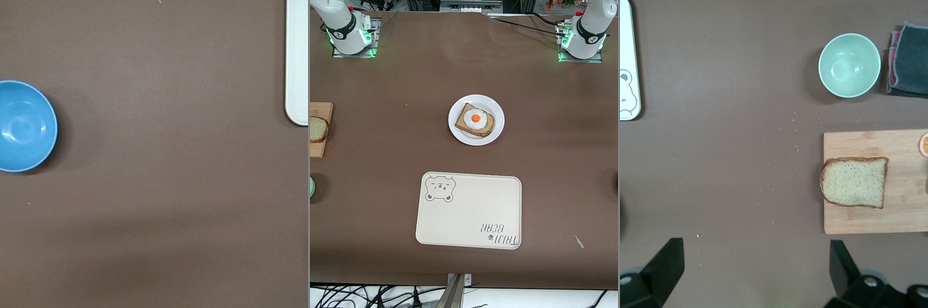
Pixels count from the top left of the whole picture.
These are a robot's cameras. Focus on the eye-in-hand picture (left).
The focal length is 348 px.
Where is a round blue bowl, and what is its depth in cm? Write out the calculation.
Location: (12, 126)
Endpoints: (12, 81), (12, 172)
Size in pixels = 172 − 81 = 91 px
Actual size ≈ 13.6 cm
Distance = focal length × actual size / size in pixels = 348 × 13.6 / 91 = 52.0 cm
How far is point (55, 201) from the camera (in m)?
0.582
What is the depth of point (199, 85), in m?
0.560
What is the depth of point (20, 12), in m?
0.540
